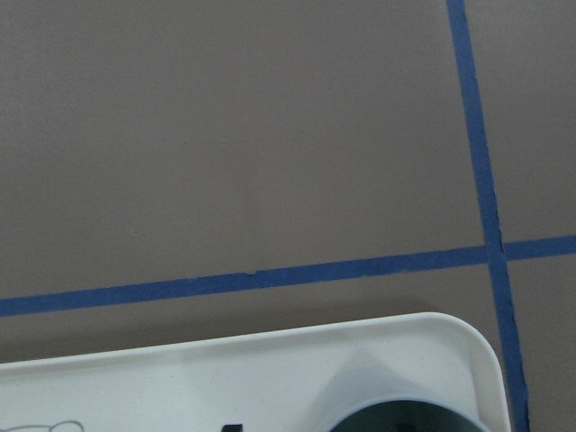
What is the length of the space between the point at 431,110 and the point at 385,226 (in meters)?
0.072

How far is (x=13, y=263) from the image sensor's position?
236 mm

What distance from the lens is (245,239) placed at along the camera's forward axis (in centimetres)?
23.3

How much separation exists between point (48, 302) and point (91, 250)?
0.122 feet

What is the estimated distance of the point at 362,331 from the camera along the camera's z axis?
0.219 m

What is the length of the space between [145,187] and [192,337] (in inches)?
3.46

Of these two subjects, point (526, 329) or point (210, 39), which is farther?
point (210, 39)

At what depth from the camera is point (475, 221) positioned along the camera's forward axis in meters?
0.229

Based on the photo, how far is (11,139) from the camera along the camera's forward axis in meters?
0.244

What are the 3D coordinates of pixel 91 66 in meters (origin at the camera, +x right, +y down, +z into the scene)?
(-0.117, -0.090, 0.248)

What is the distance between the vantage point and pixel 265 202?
0.771 ft

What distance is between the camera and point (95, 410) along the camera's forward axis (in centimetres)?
22.2

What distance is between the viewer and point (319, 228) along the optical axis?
232 millimetres

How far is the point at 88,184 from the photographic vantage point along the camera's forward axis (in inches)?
9.44

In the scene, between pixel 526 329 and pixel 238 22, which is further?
pixel 238 22

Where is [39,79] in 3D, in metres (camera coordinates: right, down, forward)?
(-0.148, -0.083, 0.248)

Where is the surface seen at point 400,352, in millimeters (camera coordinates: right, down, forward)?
(59, 71, 220)

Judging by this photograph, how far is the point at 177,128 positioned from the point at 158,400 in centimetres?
15.0

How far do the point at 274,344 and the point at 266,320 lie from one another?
1.3 centimetres

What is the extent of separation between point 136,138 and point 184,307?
0.101m
